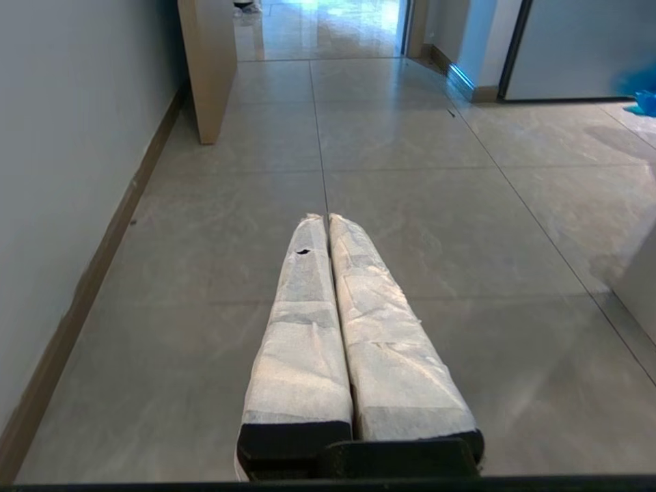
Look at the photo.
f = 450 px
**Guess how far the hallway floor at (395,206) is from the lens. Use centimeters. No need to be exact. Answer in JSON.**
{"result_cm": 138}

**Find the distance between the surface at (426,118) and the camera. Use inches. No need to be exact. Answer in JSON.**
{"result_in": 74}

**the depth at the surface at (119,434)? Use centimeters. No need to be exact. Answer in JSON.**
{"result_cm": 78}

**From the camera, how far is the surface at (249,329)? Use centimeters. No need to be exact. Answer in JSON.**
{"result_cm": 99}

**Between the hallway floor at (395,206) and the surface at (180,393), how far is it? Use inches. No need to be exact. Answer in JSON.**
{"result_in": 33}

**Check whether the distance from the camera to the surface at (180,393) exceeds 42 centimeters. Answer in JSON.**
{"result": true}

